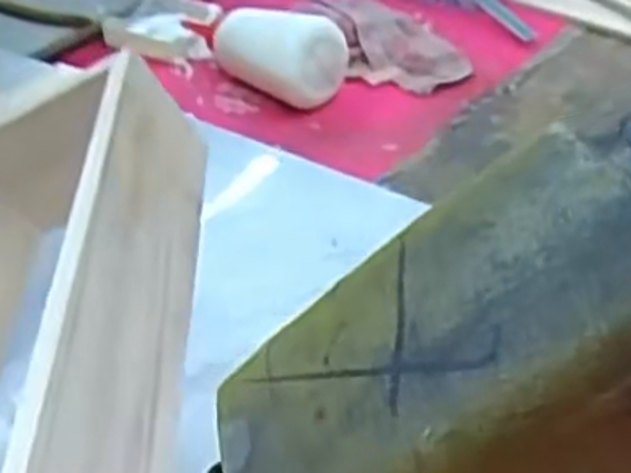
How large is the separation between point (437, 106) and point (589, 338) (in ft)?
2.09

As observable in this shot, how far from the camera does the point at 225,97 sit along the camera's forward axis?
2.613 ft

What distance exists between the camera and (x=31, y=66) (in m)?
0.79

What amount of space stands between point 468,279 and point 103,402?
16.6 cm

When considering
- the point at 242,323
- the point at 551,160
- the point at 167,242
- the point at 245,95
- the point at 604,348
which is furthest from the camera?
the point at 245,95

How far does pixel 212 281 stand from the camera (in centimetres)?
57.3

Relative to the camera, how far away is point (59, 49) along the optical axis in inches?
32.96

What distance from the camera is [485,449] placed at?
0.16m

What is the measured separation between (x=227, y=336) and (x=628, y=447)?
0.39m

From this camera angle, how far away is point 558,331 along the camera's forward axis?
15.6 cm

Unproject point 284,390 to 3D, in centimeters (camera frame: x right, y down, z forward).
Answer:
(-0.6, 2.8, 18.4)

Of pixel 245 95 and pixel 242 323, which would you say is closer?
pixel 242 323

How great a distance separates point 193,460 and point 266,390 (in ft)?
1.01

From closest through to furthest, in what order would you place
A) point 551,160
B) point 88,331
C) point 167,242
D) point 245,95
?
point 551,160, point 88,331, point 167,242, point 245,95

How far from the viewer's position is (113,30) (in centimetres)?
84.7

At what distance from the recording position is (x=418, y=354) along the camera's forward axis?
0.553 feet

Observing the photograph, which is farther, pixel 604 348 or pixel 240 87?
pixel 240 87

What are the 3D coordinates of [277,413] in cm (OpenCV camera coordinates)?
(-0.7, 3.1, 18.2)

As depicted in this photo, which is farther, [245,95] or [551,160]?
[245,95]

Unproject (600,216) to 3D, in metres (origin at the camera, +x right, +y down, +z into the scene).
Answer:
(0.045, -0.003, 0.164)

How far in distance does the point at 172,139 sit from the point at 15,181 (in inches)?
3.00

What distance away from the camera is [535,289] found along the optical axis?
0.16m

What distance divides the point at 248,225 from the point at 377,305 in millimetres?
428
